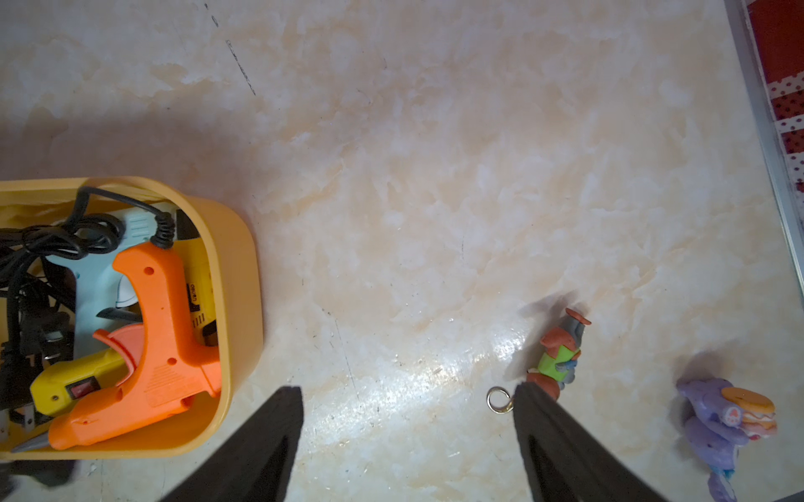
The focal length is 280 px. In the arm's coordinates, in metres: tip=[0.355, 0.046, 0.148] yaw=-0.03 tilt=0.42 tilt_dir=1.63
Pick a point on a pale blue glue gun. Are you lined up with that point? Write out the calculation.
Pale blue glue gun: at (104, 290)
Going straight down, the gripper lands at: (411, 303)
Error right in the image ≈ -0.231 m
Error up in the image ≈ 0.014 m
Image right, in the arm's axes = (cos(yaw), sin(yaw)) = (cos(-0.03), sin(-0.03)) = (1.000, -0.030)
Image up, in the arm's axes = (-sin(yaw), cos(yaw)) = (0.030, 1.000)
Move = error right * image right + error up * image up = -0.231 * (1.000, -0.030) + 0.014 * (0.030, 1.000) = (-0.231, 0.021) m
Goal = tip + move = (0.355, 0.046) + (-0.231, 0.021) = (0.124, 0.067) m
Length of the move = sqrt((-0.231)^2 + 0.021^2) = 0.232 m
Lined up (within 0.02 m)? 0.232 >= 0.02, so no
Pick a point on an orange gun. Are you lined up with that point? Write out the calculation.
Orange gun: at (177, 370)
Going straight down, the gripper lands at: (411, 303)
Error right in the image ≈ -0.152 m
Error up in the image ≈ -0.030 m
Image right, in the arm's axes = (cos(yaw), sin(yaw)) = (cos(-0.03), sin(-0.03)) = (1.000, -0.030)
Image up, in the arm's axes = (-sin(yaw), cos(yaw)) = (0.030, 1.000)
Move = error right * image right + error up * image up = -0.152 * (1.000, -0.030) + (-0.030) * (0.030, 1.000) = (-0.153, -0.025) m
Goal = tip + move = (0.355, 0.046) + (-0.153, -0.025) = (0.202, 0.021) m
Length of the move = sqrt((-0.153)^2 + (-0.025)^2) = 0.155 m
Lined up (within 0.02 m)? 0.155 >= 0.02, so no
